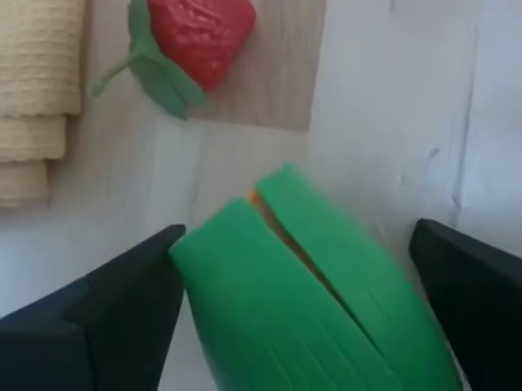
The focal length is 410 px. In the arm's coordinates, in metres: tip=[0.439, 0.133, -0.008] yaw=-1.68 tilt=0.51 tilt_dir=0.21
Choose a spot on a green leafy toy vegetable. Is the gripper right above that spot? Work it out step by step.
Green leafy toy vegetable: at (294, 279)
Going straight down, the gripper lands at: (304, 237)
Offset right in the picture ≈ 0.000 m
Offset up in the picture ≈ -0.007 m
Picture right, in the arm's axes = (cos(yaw), sin(yaw)) = (cos(-1.68), sin(-1.68)) = (-0.109, -0.994)
Picture up, in the arm's axes = (-sin(yaw), cos(yaw)) = (0.994, -0.109)
Move = offset right × picture right + offset up × picture up = 0.000 × (-0.109, -0.994) + (-0.007) × (0.994, -0.109) = (-0.007, 0.001) m
New position = tip + move = (0.439, 0.133) + (-0.007, 0.001) = (0.432, 0.134) m
Distance to move = √((-0.007)² + 0.001²) = 0.007 m
Lined up (within 0.02 m)? 0.007 < 0.02, so yes
